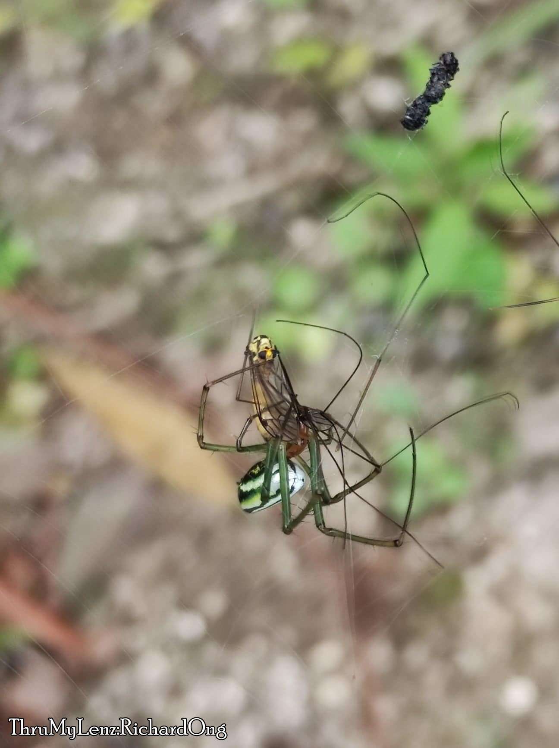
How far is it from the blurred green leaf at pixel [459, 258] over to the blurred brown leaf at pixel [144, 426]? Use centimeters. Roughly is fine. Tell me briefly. Estimated: 9cm.
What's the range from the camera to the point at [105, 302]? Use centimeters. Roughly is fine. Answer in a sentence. The point at [105, 302] sits about 23cm away.
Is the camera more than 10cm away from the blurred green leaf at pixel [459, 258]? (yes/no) Yes.
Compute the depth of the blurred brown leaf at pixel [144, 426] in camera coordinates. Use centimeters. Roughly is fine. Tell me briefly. About 23cm.
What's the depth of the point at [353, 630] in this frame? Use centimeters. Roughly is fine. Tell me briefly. 24cm.
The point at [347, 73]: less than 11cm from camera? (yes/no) No.
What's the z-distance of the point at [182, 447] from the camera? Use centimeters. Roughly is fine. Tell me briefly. About 23cm from the camera.
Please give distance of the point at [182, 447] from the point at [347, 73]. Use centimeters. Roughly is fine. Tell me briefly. 10cm
